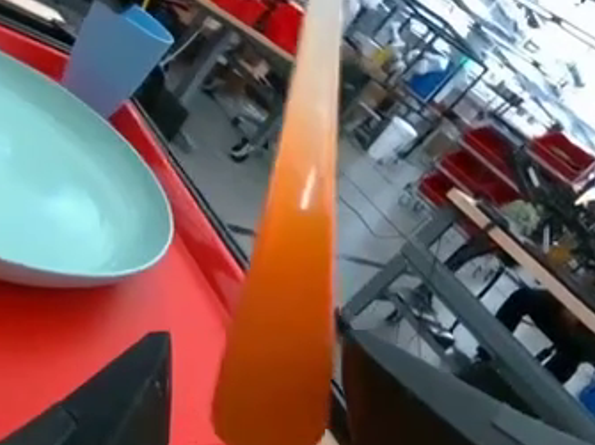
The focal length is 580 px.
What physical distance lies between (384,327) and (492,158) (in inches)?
58.31

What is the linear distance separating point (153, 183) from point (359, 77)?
3562mm

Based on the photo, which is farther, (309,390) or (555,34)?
(555,34)

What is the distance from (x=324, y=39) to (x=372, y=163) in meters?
4.825

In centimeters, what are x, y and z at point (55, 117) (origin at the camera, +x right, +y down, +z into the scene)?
(-18.7, -8.2, 42.5)

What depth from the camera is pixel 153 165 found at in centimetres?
50.6

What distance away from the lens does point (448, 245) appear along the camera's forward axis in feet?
8.247

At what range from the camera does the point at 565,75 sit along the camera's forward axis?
172.12 inches

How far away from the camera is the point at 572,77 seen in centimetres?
435.4

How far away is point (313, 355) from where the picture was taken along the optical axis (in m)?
0.097

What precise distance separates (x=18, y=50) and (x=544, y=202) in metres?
2.320

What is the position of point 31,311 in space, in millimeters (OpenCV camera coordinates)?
(-138, 46, 279)

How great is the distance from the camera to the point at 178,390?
314 mm

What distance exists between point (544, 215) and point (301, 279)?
253.8 cm

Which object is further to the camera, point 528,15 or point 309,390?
point 528,15

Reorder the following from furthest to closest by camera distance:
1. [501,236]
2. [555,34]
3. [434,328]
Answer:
1. [555,34]
2. [434,328]
3. [501,236]

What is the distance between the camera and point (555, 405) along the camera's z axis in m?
2.237

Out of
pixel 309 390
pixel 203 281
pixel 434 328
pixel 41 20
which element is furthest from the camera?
pixel 434 328

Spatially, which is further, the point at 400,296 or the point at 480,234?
the point at 400,296

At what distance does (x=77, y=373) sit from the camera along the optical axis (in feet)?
0.888

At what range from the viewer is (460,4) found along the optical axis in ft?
15.355

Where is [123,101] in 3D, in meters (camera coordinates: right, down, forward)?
(-0.160, -0.111, 0.516)

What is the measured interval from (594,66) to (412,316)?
2.350 metres
